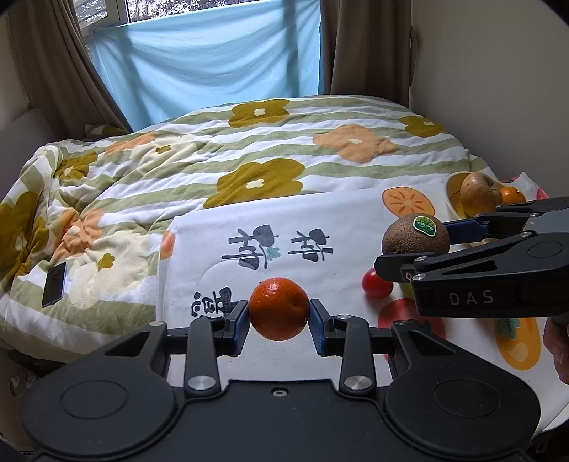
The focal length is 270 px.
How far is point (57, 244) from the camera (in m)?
0.605
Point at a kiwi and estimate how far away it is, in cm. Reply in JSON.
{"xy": [402, 238], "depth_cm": 16.3}
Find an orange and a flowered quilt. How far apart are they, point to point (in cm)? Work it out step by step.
Orange: at (279, 310), depth ~ 13.2 cm
Flowered quilt: at (97, 207), depth ~ 72.6 cm
Gap in the image plane ~ 62.6 cm
Depth gap = 72.6 - 13.2 = 59.4 cm
Distance = sqrt(gap in the image plane**2 + depth gap**2) = sqrt(62.6**2 + 59.4**2) = 86.3 cm
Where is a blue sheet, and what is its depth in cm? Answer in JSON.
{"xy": [164, 68], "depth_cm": 111.8}
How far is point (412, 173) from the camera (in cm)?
71.6
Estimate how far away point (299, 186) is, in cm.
66.1
